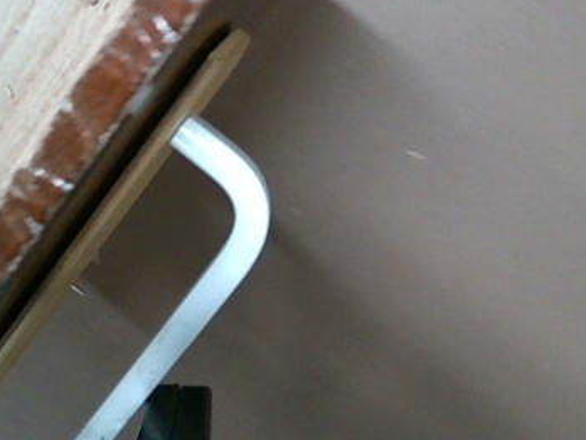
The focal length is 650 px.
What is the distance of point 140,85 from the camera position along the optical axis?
0.323ft

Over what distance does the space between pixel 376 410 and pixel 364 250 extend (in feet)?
0.239

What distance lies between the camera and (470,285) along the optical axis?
0.293 m

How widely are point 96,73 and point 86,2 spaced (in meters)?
0.095

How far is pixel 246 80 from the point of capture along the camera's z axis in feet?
0.924

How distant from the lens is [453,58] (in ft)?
0.909

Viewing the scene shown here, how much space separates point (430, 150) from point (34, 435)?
23.0 centimetres

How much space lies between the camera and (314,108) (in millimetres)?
283

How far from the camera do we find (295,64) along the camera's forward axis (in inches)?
11.02

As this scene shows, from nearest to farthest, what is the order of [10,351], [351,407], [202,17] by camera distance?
[202,17] → [10,351] → [351,407]

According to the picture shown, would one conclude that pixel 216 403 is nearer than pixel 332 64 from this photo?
No

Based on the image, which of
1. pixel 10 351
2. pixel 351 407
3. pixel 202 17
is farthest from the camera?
pixel 351 407

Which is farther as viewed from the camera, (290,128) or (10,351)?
(290,128)

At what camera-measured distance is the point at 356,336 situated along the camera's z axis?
11.75 inches

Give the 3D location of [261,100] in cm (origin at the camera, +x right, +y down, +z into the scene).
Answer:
(-1.4, -5.2, 28.3)

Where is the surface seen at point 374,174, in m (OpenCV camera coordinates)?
(0.034, -0.020, 0.286)

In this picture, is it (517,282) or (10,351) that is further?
(517,282)

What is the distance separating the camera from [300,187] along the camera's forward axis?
0.289 metres

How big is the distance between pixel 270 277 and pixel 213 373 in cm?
5.3

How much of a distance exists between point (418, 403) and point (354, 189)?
9.9 cm

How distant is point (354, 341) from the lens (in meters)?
0.299

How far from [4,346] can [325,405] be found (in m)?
0.199

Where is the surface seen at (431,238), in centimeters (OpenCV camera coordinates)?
(5.9, 0.8, 29.0)
